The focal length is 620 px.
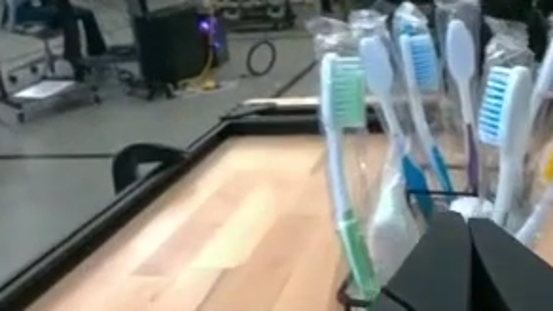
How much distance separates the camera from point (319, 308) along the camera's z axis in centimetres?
43.5

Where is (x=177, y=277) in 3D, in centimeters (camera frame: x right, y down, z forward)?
(-7.2, 9.3, 49.9)

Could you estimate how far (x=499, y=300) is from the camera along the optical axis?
2.93 inches

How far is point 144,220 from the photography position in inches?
23.53

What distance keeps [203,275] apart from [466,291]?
434mm

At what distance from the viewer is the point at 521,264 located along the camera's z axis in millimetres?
80

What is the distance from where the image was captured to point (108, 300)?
0.487 meters

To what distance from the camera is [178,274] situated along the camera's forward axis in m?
0.505

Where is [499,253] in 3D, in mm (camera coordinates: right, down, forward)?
(32, 14, 84)

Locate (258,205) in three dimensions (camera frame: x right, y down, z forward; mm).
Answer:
(-14, 47, 595)

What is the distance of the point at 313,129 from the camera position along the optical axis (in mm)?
762

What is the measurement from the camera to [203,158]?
0.727 metres

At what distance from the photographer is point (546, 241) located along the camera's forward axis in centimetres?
46.1
